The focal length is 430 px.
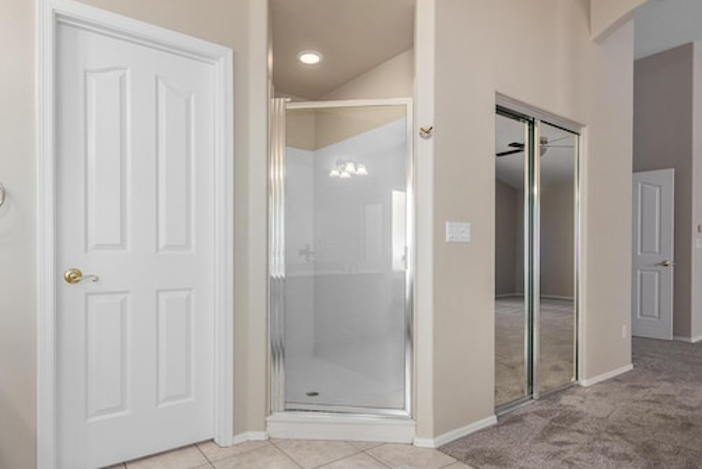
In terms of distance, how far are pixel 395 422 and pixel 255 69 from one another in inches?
83.8

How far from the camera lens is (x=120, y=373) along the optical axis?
6.61ft

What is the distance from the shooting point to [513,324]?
3030 millimetres

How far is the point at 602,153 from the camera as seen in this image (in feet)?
12.0

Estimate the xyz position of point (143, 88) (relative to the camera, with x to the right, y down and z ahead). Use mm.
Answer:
(-1035, -720, 2128)

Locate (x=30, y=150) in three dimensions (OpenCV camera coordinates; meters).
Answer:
(-1.36, -0.35, 1.78)

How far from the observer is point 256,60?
2.43m

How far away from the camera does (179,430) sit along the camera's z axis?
217cm

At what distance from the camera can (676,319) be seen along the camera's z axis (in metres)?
5.22

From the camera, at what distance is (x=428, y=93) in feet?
7.95

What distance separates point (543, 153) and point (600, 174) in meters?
0.70

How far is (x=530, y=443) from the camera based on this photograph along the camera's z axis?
2374 millimetres

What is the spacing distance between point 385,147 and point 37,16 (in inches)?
69.8

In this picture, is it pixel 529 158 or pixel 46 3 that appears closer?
pixel 46 3

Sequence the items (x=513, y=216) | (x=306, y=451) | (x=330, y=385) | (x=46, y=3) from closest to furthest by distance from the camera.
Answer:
(x=46, y=3), (x=306, y=451), (x=330, y=385), (x=513, y=216)

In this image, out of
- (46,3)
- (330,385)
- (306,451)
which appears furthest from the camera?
(330,385)

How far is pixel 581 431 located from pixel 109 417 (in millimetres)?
2599

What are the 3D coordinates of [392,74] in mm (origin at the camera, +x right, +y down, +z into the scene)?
(309, -1216, 3387)

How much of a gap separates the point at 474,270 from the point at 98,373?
82.4 inches

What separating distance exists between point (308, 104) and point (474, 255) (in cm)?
135

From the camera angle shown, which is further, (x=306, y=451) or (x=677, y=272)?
(x=677, y=272)

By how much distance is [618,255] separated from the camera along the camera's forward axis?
12.4ft

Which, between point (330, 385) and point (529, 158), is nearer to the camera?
point (330, 385)
